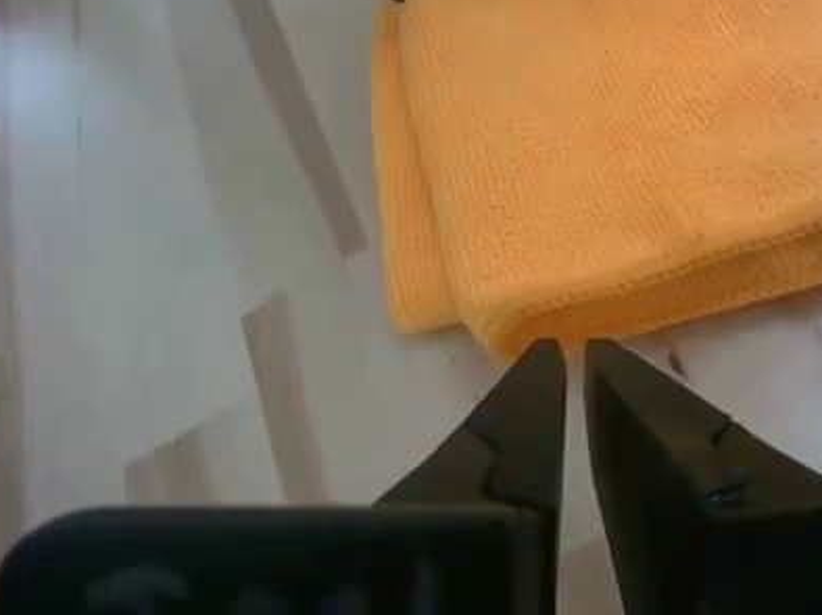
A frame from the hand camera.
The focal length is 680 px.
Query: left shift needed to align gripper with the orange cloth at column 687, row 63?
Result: Nope.
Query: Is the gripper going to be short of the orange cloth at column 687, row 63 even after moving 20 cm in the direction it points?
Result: Nope.
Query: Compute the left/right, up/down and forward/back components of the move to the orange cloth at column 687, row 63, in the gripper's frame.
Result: Right 3.5 cm / up 3.9 cm / forward 8.2 cm.
